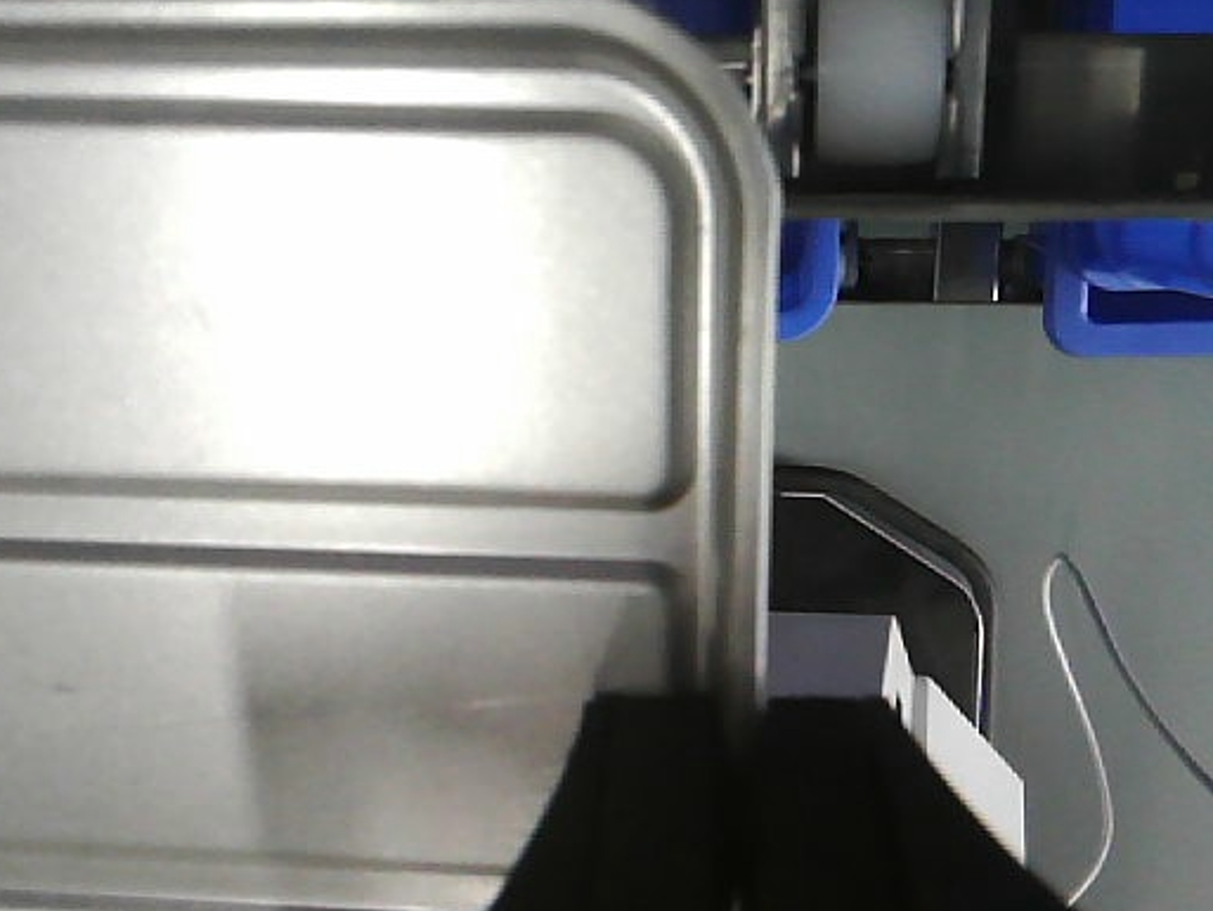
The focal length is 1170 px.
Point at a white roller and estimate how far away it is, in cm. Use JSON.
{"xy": [883, 34], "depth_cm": 22.6}
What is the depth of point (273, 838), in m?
0.125
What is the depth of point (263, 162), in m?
0.113
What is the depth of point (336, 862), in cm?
12.4
